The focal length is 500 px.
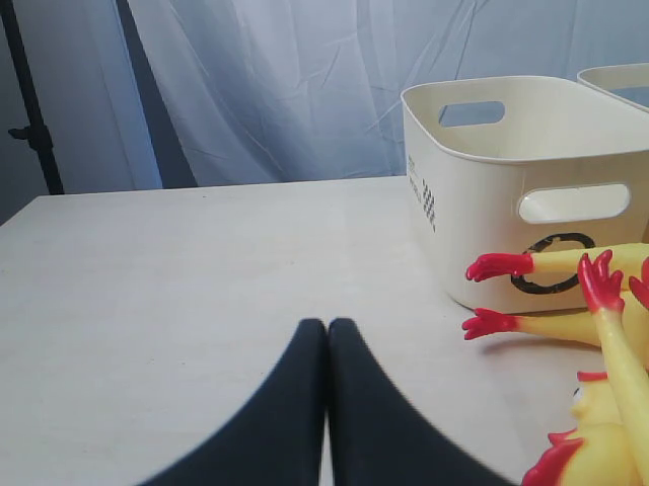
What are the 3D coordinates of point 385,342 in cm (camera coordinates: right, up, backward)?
(5.0, -9.8, -40.0)

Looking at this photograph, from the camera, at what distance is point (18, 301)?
19.22 inches

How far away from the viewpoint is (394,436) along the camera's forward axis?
0.071 metres

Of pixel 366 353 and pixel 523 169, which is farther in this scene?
pixel 523 169

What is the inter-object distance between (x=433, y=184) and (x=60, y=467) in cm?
32.9

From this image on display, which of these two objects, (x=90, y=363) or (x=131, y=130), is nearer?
(x=90, y=363)

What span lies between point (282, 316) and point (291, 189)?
26.8 centimetres

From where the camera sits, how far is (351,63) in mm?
770

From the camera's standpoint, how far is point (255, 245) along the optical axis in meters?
0.552

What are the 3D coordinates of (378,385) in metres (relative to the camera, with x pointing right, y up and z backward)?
(0.010, -0.028, -0.086)

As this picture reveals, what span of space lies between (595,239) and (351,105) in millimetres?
506

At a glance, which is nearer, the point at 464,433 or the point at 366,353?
the point at 366,353

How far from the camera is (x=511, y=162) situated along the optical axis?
13.30 inches

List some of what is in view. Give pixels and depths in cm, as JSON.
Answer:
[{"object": "dark stand", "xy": [30, 112], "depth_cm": 74.2}]

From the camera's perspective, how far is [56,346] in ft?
1.397

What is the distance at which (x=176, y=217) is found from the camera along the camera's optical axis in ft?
2.051

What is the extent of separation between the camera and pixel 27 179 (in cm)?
98.5

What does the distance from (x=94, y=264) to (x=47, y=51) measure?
639 mm
